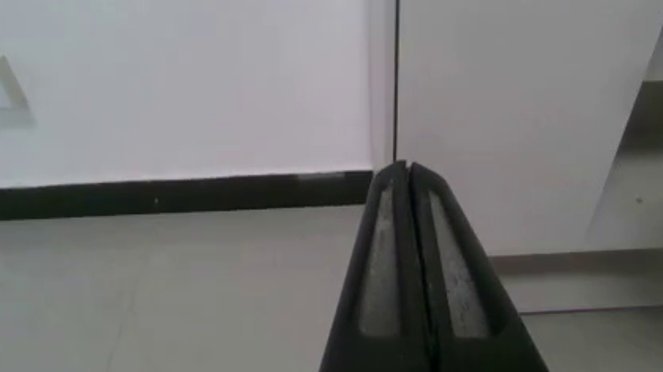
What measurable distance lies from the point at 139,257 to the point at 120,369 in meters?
0.22

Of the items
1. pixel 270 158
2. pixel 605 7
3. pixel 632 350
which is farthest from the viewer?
pixel 270 158

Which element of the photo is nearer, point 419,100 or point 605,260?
point 419,100

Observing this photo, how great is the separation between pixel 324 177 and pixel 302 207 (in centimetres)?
7.9

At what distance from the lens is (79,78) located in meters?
0.87

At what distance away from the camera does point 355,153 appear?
0.96 m

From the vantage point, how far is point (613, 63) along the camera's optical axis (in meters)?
0.55

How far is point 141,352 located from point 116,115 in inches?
15.86

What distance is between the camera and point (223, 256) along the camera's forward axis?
94.0cm

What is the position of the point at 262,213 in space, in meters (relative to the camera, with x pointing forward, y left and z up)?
(1.007, 0.133, -0.055)

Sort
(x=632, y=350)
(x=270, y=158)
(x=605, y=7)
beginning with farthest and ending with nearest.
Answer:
(x=270, y=158) > (x=632, y=350) > (x=605, y=7)

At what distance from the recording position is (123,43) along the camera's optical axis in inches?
33.11

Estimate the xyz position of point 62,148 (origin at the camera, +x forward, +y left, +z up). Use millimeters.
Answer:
(954, 485, 66)

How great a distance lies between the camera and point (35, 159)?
3.172 ft

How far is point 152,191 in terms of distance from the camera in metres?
0.99

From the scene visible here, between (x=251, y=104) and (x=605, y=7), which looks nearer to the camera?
(x=605, y=7)

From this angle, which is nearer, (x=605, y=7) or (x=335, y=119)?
(x=605, y=7)

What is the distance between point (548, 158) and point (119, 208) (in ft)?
2.59

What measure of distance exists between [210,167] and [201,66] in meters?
0.20

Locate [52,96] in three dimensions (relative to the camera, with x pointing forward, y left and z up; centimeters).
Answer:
(89.4, 46.9, 14.9)

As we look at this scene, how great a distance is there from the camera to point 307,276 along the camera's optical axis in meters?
0.90

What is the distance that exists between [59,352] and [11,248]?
274 mm

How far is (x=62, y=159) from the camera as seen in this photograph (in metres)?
0.97
